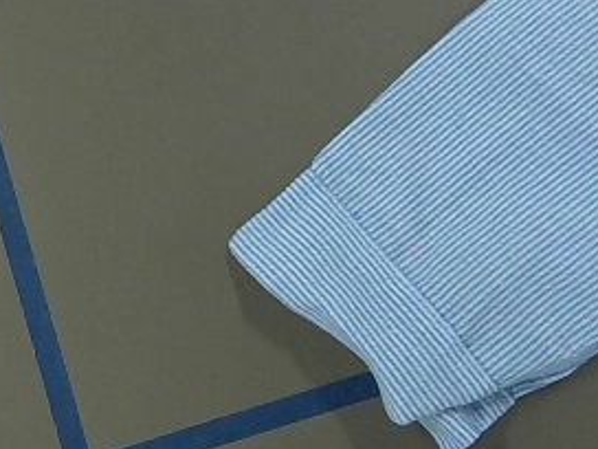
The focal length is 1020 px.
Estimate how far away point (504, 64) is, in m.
0.398
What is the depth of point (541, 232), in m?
0.385
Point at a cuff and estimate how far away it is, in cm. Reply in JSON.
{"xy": [388, 307], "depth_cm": 37.6}
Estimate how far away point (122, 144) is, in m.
0.407
